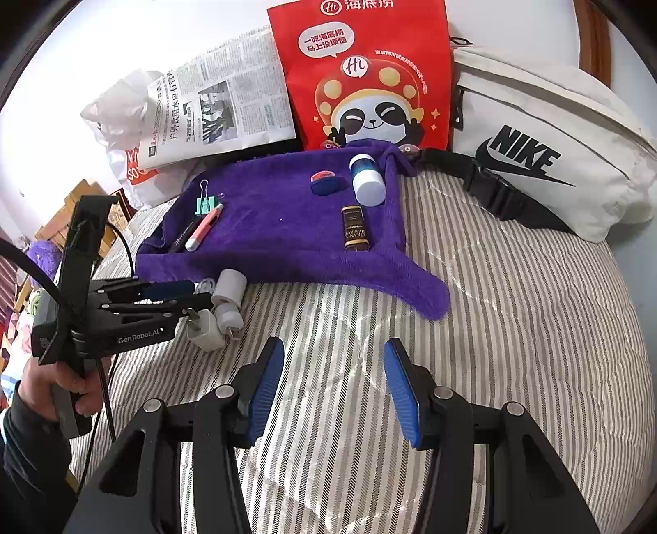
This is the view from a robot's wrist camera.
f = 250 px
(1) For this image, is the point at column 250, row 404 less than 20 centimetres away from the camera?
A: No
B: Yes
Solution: B
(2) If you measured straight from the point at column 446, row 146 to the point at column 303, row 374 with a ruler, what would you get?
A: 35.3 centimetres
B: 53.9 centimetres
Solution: A
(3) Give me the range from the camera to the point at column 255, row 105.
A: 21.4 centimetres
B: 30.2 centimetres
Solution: B
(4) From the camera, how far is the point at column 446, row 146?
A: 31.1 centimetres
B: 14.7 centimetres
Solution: A
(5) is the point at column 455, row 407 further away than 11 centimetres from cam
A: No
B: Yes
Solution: A
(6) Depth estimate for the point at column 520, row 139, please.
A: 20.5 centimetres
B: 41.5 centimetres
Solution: A
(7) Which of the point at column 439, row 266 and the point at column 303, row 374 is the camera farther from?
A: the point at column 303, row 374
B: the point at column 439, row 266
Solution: B
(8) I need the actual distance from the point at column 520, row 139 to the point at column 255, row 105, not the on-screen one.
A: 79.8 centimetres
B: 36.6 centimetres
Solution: B
